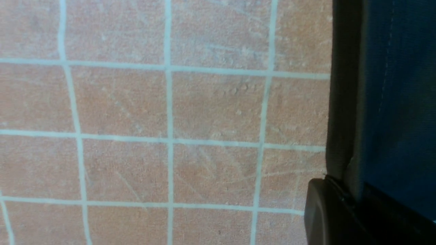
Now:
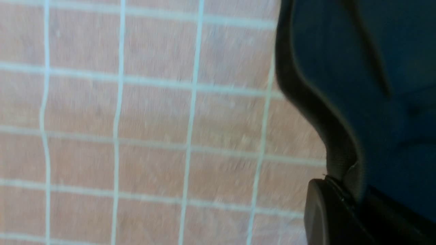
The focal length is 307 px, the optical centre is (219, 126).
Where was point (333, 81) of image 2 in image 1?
out of view
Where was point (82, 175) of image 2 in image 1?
[30, 111]
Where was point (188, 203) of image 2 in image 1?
[174, 141]
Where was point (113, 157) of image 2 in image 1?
[68, 84]
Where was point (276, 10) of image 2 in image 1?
out of view
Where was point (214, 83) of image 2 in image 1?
out of view
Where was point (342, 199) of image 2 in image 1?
on the gripper
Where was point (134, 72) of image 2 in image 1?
out of view
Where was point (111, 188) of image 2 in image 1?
[72, 127]
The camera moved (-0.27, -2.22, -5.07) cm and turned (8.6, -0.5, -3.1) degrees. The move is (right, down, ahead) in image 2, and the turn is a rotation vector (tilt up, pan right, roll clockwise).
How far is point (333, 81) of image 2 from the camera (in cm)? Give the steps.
Same point in image 1: out of view, so can't triangulate
Depth ≈ 19.2 cm
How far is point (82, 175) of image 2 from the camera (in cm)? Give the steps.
Same point in image 1: (30, 111)
Lens distortion: small
Without the rotation = (30, 111) rotated by (-8.6, 0.5, 3.1) degrees = (33, 147)
Parallax in x = 33 − 82 = -49 px
Pixels from centre = 33 − 219 = -186 px
Depth = (focal length × move right − pixels from centre × move ahead) / parallax = (307 × (-0.27) − (-186) × (-5.07)) / (-49) = (-82.89 − 943.02) / (-49) = -1025.91 / (-49) = 20.9 cm
